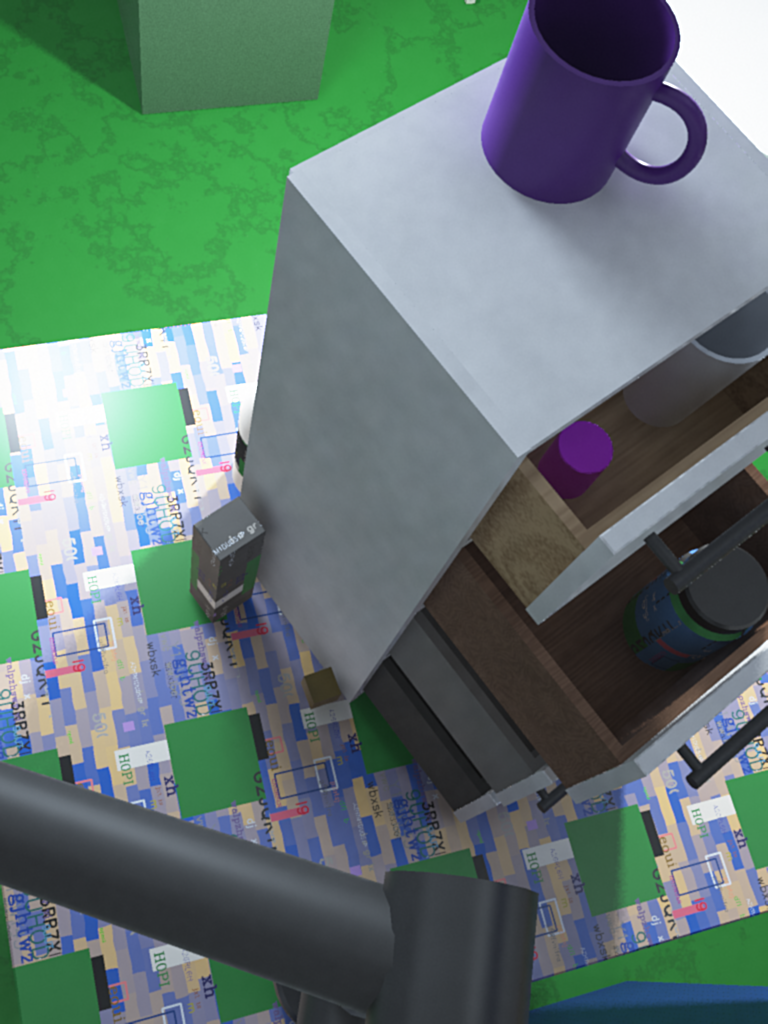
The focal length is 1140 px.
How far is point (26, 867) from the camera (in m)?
0.629
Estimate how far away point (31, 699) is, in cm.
104.3
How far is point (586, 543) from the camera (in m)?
0.592
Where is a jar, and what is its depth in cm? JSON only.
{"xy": [696, 612], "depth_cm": 74.1}
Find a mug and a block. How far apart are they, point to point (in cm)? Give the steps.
Mug: pixel (577, 114), depth ~ 56.0 cm
Block: pixel (320, 688), depth ~ 106.5 cm
Offset in the image plane ~ 39.3 cm
Depth offset = 106.5 - 56.0 = 50.5 cm
Total distance = sqrt(offset in the image plane**2 + depth offset**2) = sqrt(39.3**2 + 50.5**2) = 64.0 cm
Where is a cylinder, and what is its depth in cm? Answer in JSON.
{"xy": [576, 459], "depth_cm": 68.0}
